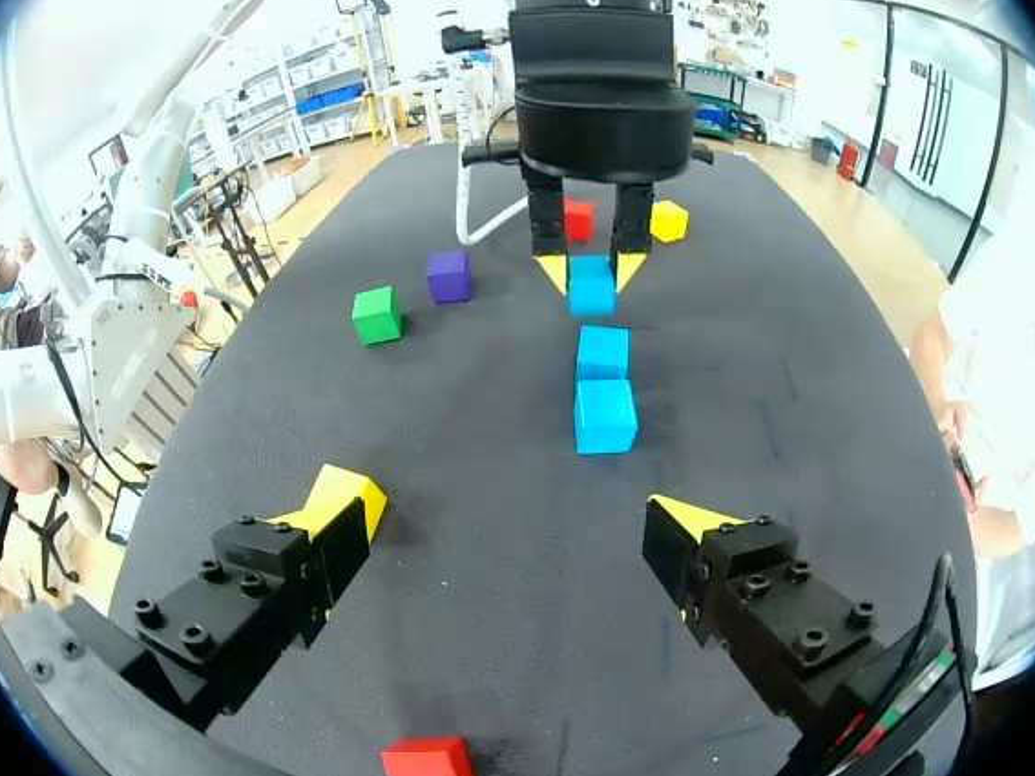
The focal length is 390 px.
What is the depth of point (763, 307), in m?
0.284
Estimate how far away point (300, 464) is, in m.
0.216
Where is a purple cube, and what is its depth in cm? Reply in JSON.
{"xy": [448, 269], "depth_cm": 28.9}
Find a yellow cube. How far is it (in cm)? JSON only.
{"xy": [667, 223], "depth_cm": 33.8}
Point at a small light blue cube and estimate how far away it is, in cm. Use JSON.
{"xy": [590, 274], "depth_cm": 24.8}
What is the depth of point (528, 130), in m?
0.115
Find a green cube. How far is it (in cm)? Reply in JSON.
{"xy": [375, 307], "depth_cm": 26.6}
